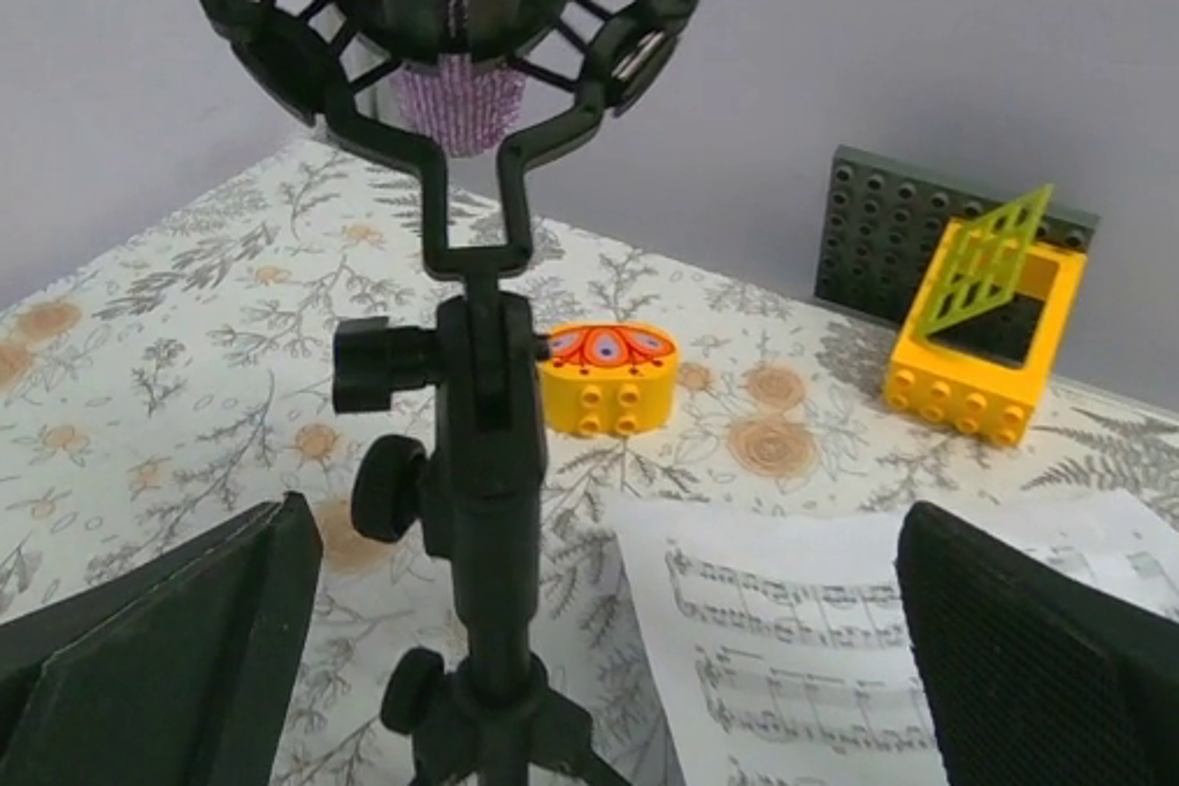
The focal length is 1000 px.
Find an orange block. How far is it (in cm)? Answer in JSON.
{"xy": [608, 377], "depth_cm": 42.1}
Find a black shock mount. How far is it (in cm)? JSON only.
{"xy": [310, 56], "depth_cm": 16.6}
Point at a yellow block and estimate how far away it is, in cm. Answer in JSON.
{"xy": [987, 343], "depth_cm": 47.1}
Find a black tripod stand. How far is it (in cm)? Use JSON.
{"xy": [484, 494], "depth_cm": 18.0}
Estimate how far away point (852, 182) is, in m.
0.506
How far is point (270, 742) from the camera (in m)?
0.131
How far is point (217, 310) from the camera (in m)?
0.492
